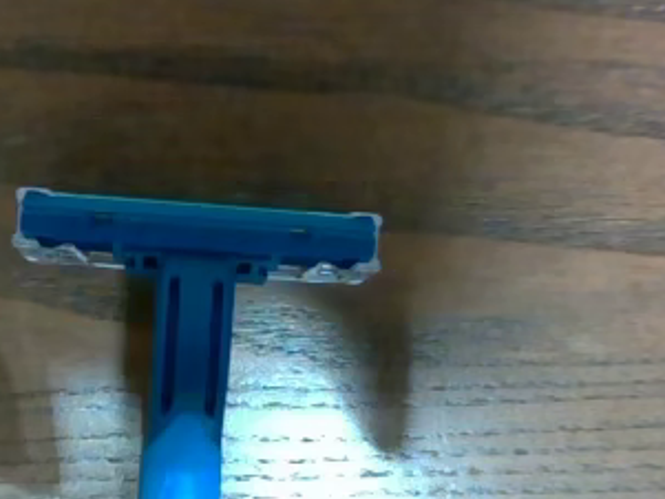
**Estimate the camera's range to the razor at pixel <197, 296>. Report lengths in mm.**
About 81 millimetres from the camera.

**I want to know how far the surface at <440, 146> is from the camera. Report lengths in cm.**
9.4 centimetres or so.

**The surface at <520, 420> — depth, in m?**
Estimated at 0.110 metres.

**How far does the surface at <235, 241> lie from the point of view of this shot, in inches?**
I'd say 3.2 inches.

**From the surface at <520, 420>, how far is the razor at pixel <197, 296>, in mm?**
~55 millimetres

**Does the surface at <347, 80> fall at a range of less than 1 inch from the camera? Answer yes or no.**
No.

